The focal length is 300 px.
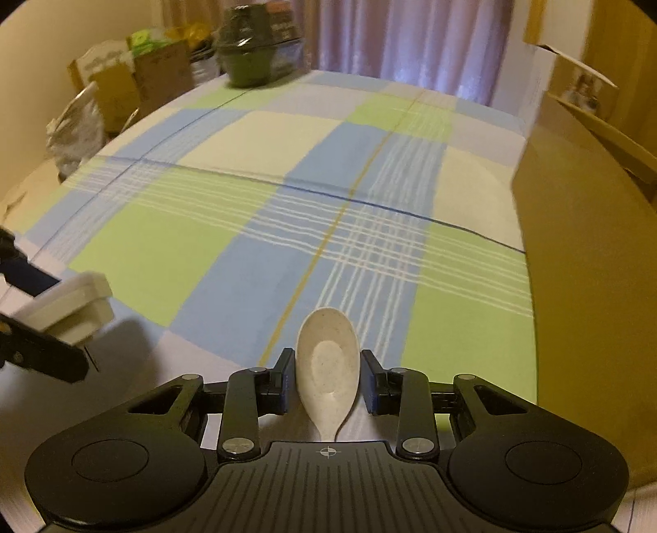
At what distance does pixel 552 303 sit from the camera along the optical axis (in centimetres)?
17.0

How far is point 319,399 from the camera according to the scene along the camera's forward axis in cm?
14.1

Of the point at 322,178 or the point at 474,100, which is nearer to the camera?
the point at 322,178

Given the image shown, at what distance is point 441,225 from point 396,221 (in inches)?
1.60

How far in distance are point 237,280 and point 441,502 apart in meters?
0.195

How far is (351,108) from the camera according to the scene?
420 millimetres

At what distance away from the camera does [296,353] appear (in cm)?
14.4

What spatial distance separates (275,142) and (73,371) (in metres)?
0.326

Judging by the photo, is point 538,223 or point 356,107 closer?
point 538,223

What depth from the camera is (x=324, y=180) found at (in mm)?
290

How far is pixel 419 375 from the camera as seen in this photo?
0.099 meters

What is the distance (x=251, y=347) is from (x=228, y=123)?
350 mm

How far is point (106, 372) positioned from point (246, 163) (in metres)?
0.249

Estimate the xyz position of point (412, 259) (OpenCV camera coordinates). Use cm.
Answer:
(6.5, -1.9, 22.8)

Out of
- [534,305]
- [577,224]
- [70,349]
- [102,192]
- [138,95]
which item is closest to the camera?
[70,349]

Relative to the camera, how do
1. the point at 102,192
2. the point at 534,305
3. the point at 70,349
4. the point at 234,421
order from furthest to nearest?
the point at 102,192 → the point at 534,305 → the point at 70,349 → the point at 234,421

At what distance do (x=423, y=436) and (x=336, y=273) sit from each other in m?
0.163

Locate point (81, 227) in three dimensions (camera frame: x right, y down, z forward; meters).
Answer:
(-0.261, -0.061, 0.247)

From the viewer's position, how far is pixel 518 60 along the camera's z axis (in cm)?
70.3

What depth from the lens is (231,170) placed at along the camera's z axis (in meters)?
0.301

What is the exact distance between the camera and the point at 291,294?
20.5 cm

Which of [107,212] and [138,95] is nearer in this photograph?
[107,212]

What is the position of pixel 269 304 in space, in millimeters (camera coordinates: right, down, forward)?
(-37, 13, 199)
